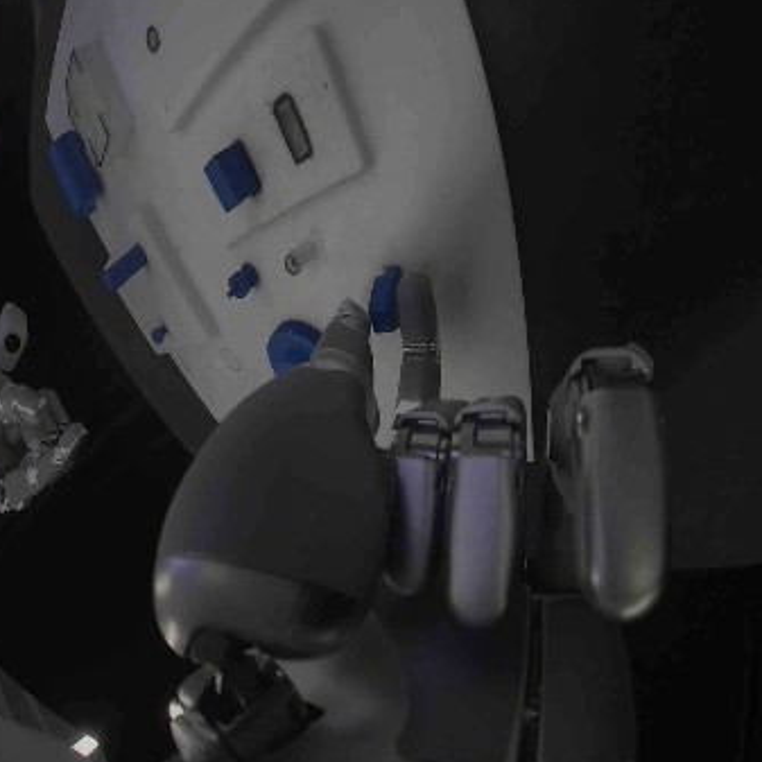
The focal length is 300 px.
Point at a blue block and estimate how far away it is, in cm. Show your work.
Pixel: (234, 177)
Opposite edges: (221, 152), (245, 201)
Apparent span = sqrt((245 - 221)^2 + (201 - 152)^2) = 55 px
Physical span ≈ 2.3 cm
Distance = focal length * physical span / apparent span = 300 * 2.3 / 55 = 12.5 cm
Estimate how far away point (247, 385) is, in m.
0.281
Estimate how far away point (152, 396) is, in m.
0.516
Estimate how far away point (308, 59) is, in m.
0.092
